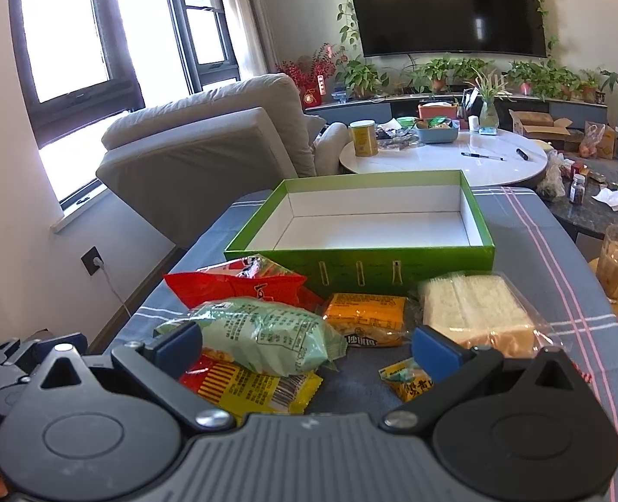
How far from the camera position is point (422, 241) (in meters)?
0.410

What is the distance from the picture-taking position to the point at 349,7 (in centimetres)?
200.3

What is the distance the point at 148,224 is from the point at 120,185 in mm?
615

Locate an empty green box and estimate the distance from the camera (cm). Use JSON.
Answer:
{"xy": [361, 264], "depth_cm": 30.6}

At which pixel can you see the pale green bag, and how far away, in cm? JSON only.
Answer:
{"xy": [261, 334], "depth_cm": 20.3}

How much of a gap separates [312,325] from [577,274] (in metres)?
0.328

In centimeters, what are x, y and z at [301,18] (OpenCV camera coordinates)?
(-6.3, -191.0, 213.6)

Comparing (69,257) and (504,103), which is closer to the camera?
(69,257)

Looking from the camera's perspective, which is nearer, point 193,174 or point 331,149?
point 193,174

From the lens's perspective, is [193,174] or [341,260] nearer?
[341,260]

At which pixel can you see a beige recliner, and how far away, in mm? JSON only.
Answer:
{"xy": [209, 143], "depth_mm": 652}

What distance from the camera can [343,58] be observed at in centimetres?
223.5

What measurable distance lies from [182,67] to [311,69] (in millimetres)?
1078

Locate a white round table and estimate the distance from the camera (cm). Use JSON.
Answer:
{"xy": [443, 156], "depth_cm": 95.6}

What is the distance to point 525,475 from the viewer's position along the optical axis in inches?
1.32

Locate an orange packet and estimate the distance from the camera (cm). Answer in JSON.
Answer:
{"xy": [365, 316], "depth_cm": 27.7}

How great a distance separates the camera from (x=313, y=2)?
203.3 centimetres

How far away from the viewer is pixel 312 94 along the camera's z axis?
94.09 inches

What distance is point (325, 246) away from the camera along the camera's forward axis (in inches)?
17.52

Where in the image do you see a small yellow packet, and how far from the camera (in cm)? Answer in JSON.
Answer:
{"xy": [408, 381], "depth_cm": 23.0}

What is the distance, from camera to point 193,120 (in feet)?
2.309

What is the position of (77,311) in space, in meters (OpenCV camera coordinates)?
(-0.862, 0.226, 0.955)
